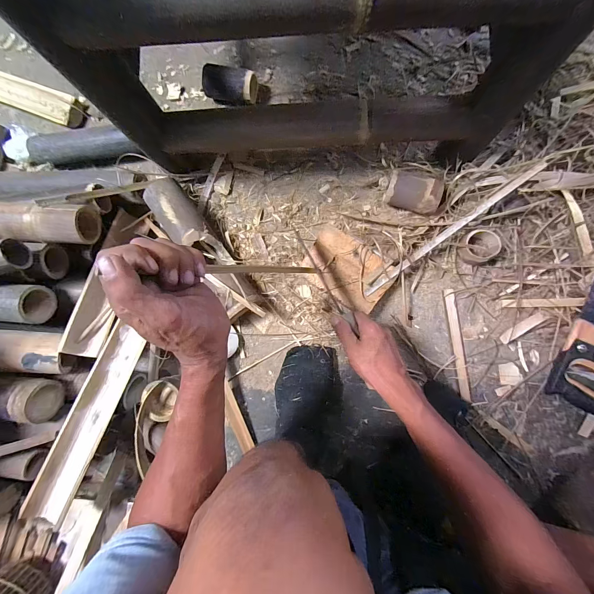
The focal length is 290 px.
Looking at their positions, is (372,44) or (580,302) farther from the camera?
(372,44)

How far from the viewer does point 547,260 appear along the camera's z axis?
20.48 inches

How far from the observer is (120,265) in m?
0.205

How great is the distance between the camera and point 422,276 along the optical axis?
56.0 cm

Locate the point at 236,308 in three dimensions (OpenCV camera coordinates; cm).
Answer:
(-11.1, 2.1, 52.2)

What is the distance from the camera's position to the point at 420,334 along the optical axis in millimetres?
551

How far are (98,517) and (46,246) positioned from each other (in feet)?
1.582

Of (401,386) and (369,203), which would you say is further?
(369,203)

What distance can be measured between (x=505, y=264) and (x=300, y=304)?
392mm

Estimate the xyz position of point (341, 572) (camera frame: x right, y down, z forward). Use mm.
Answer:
(21, 129, 134)

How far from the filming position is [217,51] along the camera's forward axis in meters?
0.641

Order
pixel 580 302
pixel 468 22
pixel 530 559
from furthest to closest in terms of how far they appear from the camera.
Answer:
pixel 468 22
pixel 580 302
pixel 530 559

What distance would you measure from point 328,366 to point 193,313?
35.3cm

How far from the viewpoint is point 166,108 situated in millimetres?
643

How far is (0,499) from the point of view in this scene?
493 millimetres

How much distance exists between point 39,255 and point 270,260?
40.0 centimetres

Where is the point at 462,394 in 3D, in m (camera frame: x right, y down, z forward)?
(0.305, 0.180, 0.526)

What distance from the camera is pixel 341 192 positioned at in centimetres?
59.4

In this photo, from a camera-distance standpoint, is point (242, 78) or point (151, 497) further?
point (242, 78)

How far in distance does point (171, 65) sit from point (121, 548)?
856 mm

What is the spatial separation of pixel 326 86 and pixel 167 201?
16.29 inches

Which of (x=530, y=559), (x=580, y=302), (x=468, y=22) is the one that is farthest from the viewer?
(x=468, y=22)

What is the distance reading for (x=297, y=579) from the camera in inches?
4.76
